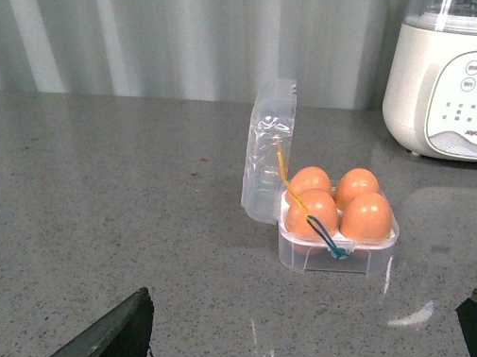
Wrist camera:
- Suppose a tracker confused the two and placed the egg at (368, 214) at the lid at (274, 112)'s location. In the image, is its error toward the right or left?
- left
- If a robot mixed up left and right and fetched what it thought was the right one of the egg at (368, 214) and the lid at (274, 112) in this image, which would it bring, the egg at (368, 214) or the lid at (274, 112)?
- the lid
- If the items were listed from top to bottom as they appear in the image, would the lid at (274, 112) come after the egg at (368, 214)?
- no
